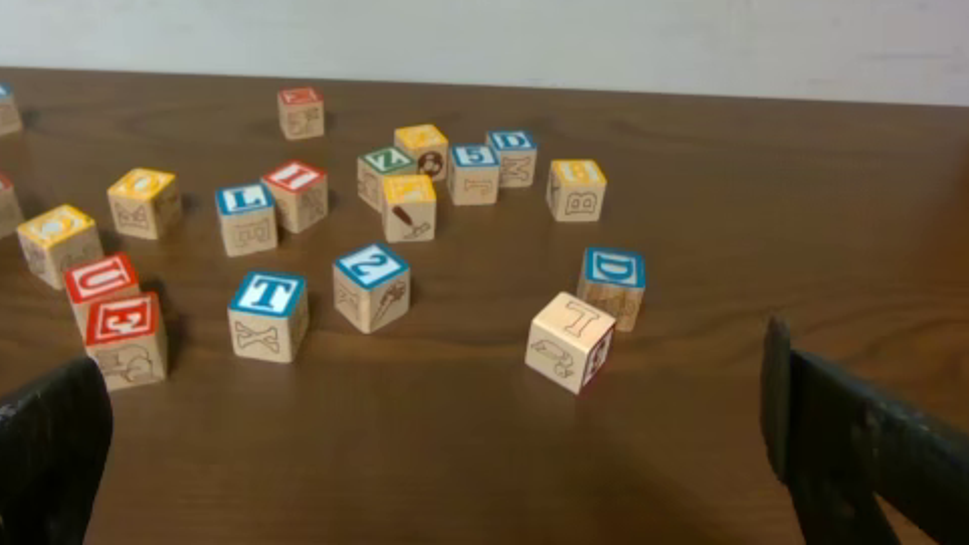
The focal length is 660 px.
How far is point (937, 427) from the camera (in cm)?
7.1
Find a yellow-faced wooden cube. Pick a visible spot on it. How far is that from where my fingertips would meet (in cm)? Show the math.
Where the fingertips would meet: at (428, 420), depth ≈ 9.5 cm
Yellow-faced wooden cube: at (59, 236), depth ≈ 34.5 cm
Ahead = object depth - fingertip depth = 34.5 - 9.5 = 25.0 cm
Right of the fingertips ≈ -19.7 cm
Down from the fingertips ≈ -0.5 cm
Total distance = √(ahead² + right² + down²) = √(25.0² + (-19.7)² + (-0.5)²) = 31.8 cm
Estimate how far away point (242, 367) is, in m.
0.32
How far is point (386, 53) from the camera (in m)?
0.61
